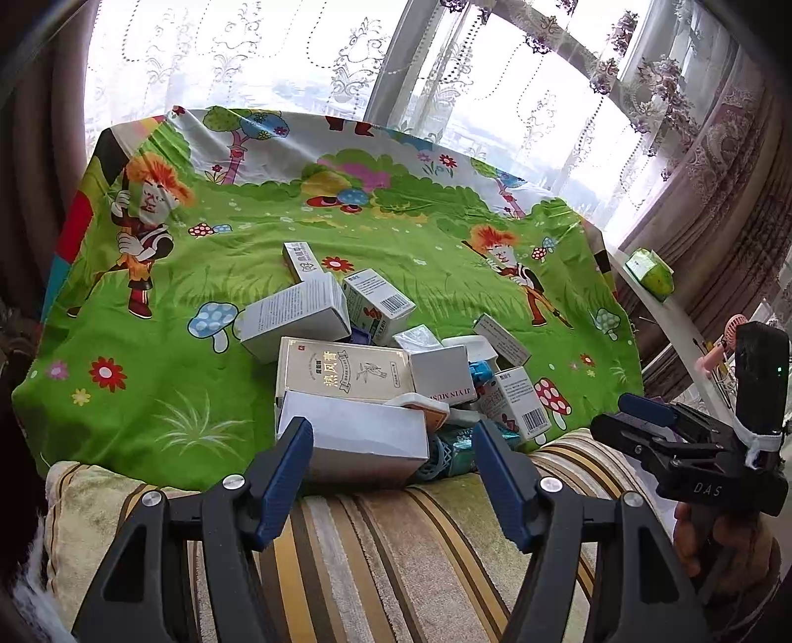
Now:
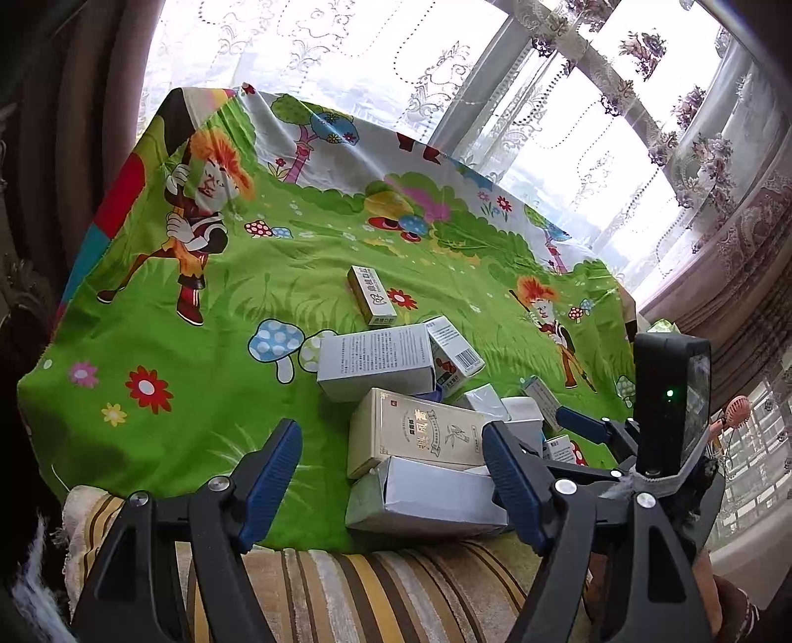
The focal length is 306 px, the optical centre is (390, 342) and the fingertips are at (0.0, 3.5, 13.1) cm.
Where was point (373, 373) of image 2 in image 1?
[283, 324]
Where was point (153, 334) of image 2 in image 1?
[109, 330]
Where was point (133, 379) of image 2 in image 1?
[95, 367]
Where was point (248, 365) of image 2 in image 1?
[188, 342]
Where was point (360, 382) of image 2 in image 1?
[275, 337]
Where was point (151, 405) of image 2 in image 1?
[109, 386]
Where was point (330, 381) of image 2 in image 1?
[250, 340]
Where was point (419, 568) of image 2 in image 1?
[337, 506]
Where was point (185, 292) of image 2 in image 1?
[135, 294]
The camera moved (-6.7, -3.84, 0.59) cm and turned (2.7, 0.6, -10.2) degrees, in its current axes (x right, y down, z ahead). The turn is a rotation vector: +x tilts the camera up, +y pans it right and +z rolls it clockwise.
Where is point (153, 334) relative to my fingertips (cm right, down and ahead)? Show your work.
Match in image 1: (109, 330)
Lens distortion: too large to triangulate
Depth by eye ≈ 17.0 cm
Right of the camera ≈ -16.9 cm
Down from the camera ≈ -0.5 cm
From the fingertips = (right, down, depth) − fingertips = (-16.9, -0.5, 17.0) − (0.0, 3.5, 13.1) = (-16.9, -4.0, 3.9) cm
If I closed now, would that point be between the fingertips? no
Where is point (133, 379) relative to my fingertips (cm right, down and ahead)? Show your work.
Match in image 1: (95, 367)
Lens distortion: too large to triangulate
Depth by eye ≈ 14.5 cm
Right of the camera ≈ -16.6 cm
Down from the camera ≈ 2.4 cm
From the fingertips = (right, down, depth) − fingertips = (-16.6, 2.4, 14.5) − (0.0, 3.5, 13.1) = (-16.6, -1.1, 1.4) cm
If I closed now, would that point be between the fingertips? no
